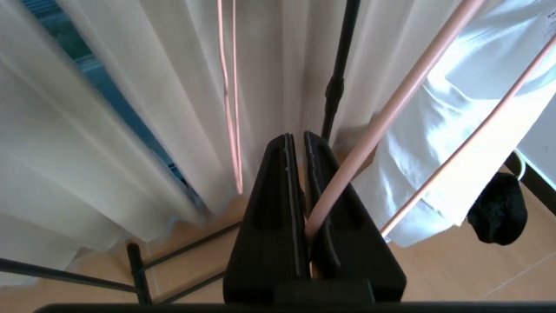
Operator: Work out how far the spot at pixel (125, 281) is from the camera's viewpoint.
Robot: 1168 mm
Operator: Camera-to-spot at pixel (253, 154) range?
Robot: 1110 mm
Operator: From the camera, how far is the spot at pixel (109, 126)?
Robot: 643 mm
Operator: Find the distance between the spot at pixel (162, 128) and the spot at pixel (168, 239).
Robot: 718 mm
